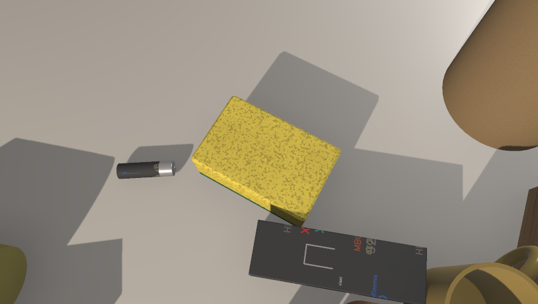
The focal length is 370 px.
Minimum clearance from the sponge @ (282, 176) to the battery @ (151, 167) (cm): 2 cm
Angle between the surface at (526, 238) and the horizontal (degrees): 90 degrees
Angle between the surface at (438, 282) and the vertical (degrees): 0 degrees
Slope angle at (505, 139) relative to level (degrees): 86 degrees
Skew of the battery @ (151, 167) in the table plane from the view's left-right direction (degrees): 3 degrees
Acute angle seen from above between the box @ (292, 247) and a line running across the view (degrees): 9 degrees
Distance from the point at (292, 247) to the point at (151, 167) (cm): 15 cm
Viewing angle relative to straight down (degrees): 20 degrees
